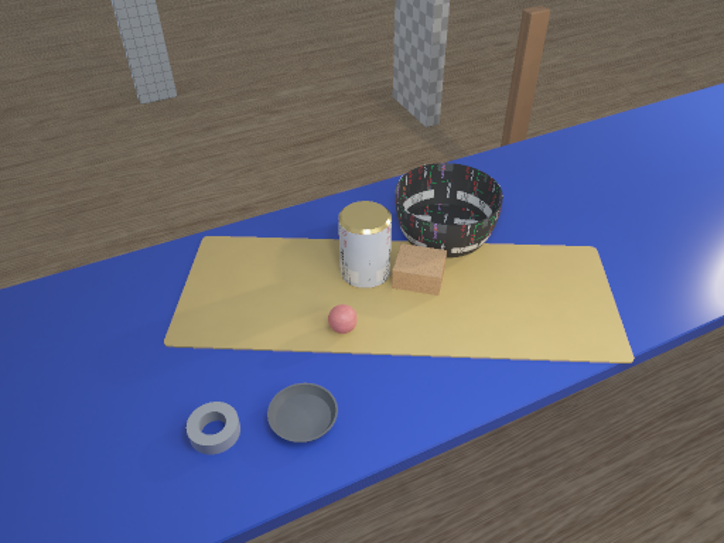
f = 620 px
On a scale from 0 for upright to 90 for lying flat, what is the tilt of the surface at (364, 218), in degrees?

90

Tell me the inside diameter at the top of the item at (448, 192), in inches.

6.4

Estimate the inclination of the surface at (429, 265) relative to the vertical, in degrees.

90

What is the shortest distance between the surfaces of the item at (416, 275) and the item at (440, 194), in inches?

0.4

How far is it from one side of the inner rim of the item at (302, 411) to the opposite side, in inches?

3.1

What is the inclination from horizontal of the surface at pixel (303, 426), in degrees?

0

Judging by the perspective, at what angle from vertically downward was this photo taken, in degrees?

47

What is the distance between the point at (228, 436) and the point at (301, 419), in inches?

3.5

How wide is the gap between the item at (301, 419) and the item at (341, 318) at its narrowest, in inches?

3.4

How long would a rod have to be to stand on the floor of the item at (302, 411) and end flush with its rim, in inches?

0.4

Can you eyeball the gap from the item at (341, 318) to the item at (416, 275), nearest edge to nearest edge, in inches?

3.4

